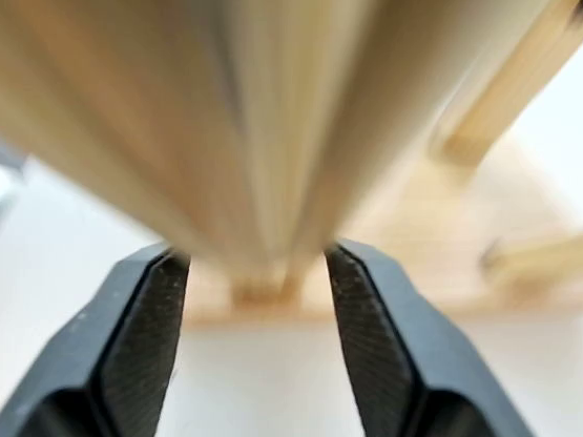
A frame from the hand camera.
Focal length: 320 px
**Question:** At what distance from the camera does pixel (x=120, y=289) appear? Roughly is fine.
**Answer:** Looks like 7 cm.

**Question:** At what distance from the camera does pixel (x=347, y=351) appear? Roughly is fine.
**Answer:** Looks like 8 cm.

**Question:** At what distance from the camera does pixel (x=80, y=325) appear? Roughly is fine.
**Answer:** Looks like 6 cm.

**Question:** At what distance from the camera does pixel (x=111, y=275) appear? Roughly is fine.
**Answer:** Looks like 7 cm.

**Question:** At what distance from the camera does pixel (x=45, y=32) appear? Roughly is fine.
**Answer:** Looks like 3 cm.

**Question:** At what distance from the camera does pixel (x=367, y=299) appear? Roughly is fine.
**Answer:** Looks like 7 cm.

